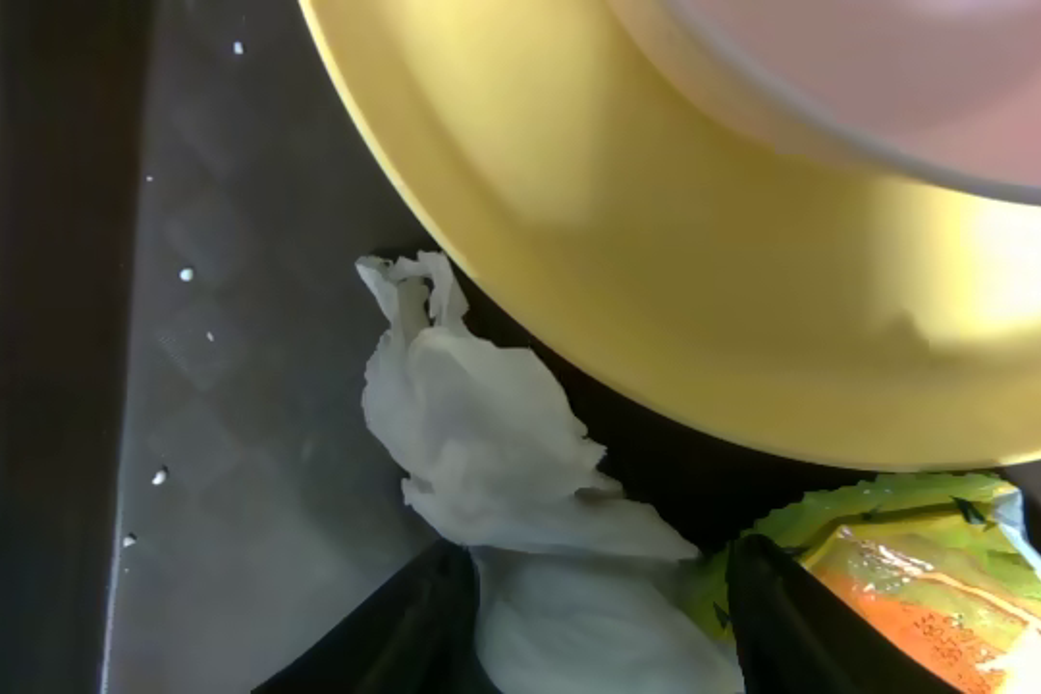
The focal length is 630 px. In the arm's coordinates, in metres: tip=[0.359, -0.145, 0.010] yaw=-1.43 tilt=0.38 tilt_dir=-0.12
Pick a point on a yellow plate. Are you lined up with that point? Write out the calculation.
Yellow plate: pixel (747, 251)
Spot straight below the gripper: (587, 570)
Offset right in the image ≈ 0.025 m
Offset up in the image ≈ 0.049 m
Image right, in the arm's axes = (cos(yaw), sin(yaw)) = (cos(-1.43), sin(-1.43)) = (0.140, -0.990)
Image up, in the arm's axes = (-sin(yaw), cos(yaw)) = (0.990, 0.140)
Move = offset right · image right + offset up · image up = 0.025 · (0.140, -0.990) + 0.049 · (0.990, 0.140) = (0.052, -0.018) m
New position = tip + move = (0.359, -0.145) + (0.052, -0.018) = (0.411, -0.163) m
Length of the move = √(0.052² + (-0.018)²) = 0.055 m
Lined up (within 0.02 m)? 0.055 ≥ 0.02, so no
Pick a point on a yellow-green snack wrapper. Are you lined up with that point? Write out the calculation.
Yellow-green snack wrapper: pixel (937, 577)
Spot straight below the gripper: (587, 570)
Offset right in the image ≈ 0.052 m
Offset up in the image ≈ 0.001 m
Image right, in the arm's axes = (cos(yaw), sin(yaw)) = (cos(-1.43), sin(-1.43)) = (0.140, -0.990)
Image up, in the arm's axes = (-sin(yaw), cos(yaw)) = (0.990, 0.140)
Move = offset right · image right + offset up · image up = 0.052 · (0.140, -0.990) + 0.001 · (0.990, 0.140) = (0.008, -0.051) m
New position = tip + move = (0.359, -0.145) + (0.008, -0.051) = (0.367, -0.196) m
Length of the move = √(0.008² + (-0.051)²) = 0.052 m
Lined up (within 0.02 m)? 0.052 ≥ 0.02, so no
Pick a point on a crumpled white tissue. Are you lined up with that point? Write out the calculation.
Crumpled white tissue: pixel (486, 434)
Spot straight below the gripper: (587, 570)
Offset right in the image ≈ -0.015 m
Offset up in the image ≈ 0.023 m
Image right, in the arm's axes = (cos(yaw), sin(yaw)) = (cos(-1.43), sin(-1.43)) = (0.140, -0.990)
Image up, in the arm's axes = (-sin(yaw), cos(yaw)) = (0.990, 0.140)
Move = offset right · image right + offset up · image up = -0.015 · (0.140, -0.990) + 0.023 · (0.990, 0.140) = (0.021, 0.018) m
New position = tip + move = (0.359, -0.145) + (0.021, 0.018) = (0.380, -0.127) m
Length of the move = √(0.021² + 0.018²) = 0.028 m
Lined up (within 0.02 m)? 0.028 ≥ 0.02, so no
